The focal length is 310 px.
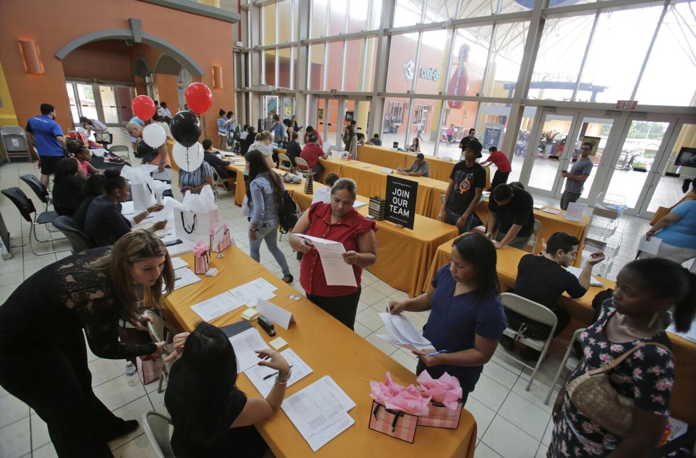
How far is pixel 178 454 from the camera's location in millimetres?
1181

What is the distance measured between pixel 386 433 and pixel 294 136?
7197mm

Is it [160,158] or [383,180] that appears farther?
[383,180]

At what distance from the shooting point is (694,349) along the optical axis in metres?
2.18

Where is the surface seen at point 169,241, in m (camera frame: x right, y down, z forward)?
(-1.60, 0.11, 2.81)

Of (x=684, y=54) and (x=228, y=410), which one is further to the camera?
(x=684, y=54)

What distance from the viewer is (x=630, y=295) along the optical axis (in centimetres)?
121

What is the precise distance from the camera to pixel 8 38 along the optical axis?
824cm

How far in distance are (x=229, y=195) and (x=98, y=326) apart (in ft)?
21.1

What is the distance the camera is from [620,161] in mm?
7855

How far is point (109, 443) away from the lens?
2.00m

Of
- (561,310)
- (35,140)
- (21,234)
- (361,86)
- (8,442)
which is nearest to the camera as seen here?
(8,442)

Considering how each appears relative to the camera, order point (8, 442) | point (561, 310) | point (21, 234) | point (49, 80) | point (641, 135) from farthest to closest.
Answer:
point (49, 80) → point (641, 135) → point (21, 234) → point (561, 310) → point (8, 442)

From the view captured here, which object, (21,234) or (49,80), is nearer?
(21,234)

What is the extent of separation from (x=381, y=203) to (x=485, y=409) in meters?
2.44

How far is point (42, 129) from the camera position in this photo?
20.4ft

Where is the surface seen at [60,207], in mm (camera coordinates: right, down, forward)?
(-3627, -270, 3953)

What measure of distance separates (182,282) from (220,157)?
5568mm

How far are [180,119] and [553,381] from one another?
459cm

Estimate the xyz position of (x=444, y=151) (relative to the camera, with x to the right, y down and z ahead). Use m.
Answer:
(4.35, -3.48, 14.14)

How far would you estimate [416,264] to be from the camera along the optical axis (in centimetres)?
367

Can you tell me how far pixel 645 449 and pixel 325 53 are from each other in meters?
14.9

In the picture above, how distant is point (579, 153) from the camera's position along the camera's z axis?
8242mm
